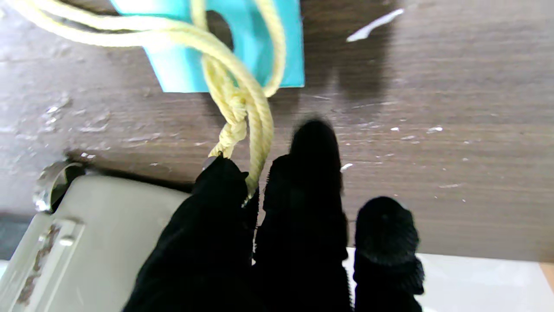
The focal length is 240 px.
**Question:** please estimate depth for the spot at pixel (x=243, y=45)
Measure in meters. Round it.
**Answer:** 0.10

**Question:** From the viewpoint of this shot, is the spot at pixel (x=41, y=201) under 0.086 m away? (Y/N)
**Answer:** N.

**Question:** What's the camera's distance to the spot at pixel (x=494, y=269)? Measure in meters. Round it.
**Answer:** 0.36

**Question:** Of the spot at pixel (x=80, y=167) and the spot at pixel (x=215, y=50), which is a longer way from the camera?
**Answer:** spot at pixel (x=80, y=167)

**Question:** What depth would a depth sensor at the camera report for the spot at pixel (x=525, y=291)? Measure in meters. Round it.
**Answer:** 0.34

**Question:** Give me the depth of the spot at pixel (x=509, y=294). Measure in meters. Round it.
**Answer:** 0.35

